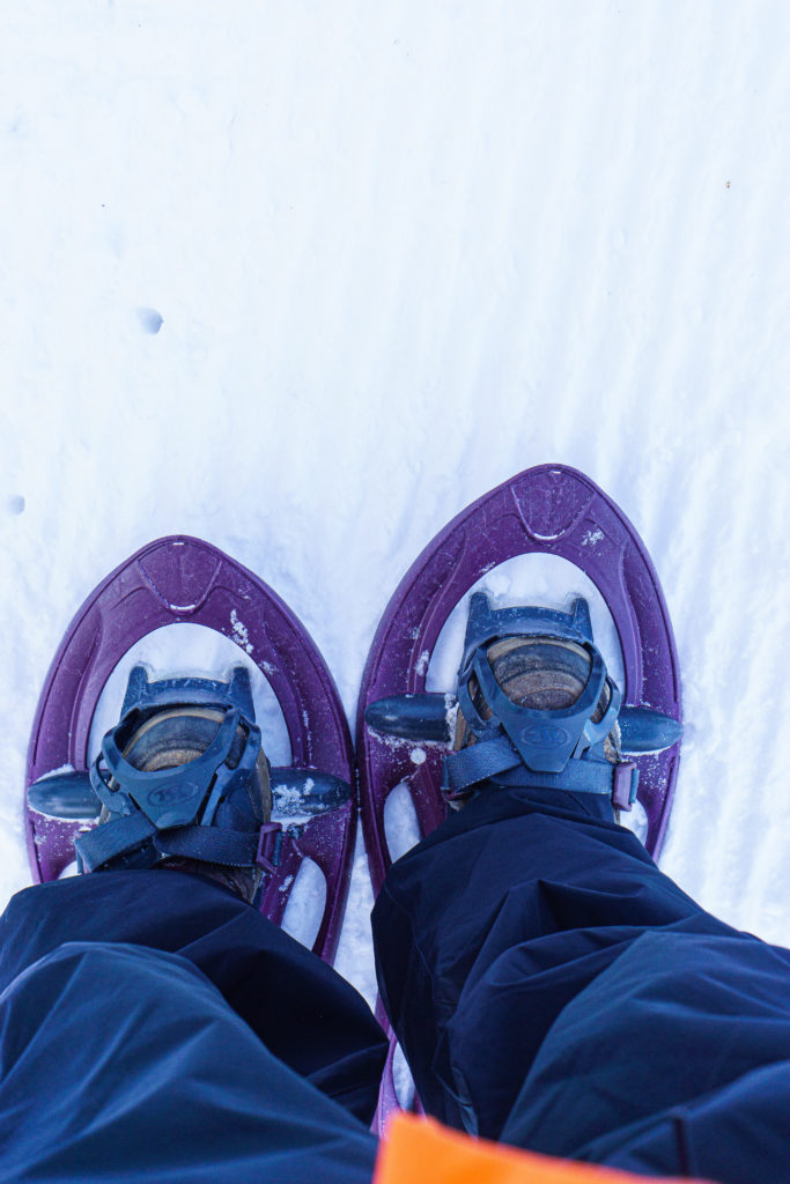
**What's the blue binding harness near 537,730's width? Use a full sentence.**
The width across the blue binding harness near 537,730 works out to 11.0 cm.

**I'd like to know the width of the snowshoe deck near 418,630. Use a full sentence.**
In reality, the snowshoe deck near 418,630 is 21.6 cm wide.

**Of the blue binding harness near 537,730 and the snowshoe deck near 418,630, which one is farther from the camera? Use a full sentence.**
Comparing how far the snowshoe deck near 418,630 and the blue binding harness near 537,730 are from the camera, the farther is the snowshoe deck.

